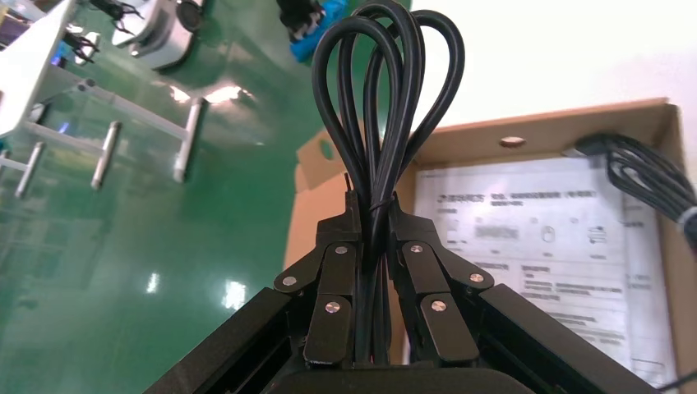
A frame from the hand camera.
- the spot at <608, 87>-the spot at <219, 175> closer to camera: spot at <608, 87>
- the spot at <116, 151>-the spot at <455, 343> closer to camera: spot at <455, 343>
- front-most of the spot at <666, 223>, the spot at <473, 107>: spot at <666, 223>
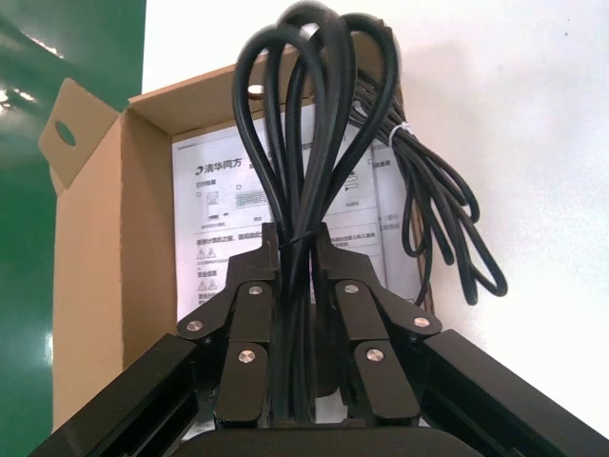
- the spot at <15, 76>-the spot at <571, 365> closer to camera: spot at <571, 365>
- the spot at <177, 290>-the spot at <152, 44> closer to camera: spot at <177, 290>
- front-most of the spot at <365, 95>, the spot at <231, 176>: spot at <365, 95>
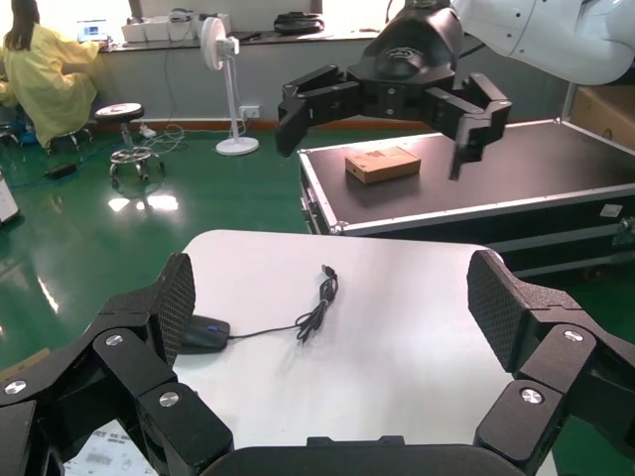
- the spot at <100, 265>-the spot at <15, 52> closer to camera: spot at <100, 265>
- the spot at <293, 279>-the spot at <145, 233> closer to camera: spot at <293, 279>
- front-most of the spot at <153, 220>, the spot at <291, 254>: spot at <291, 254>
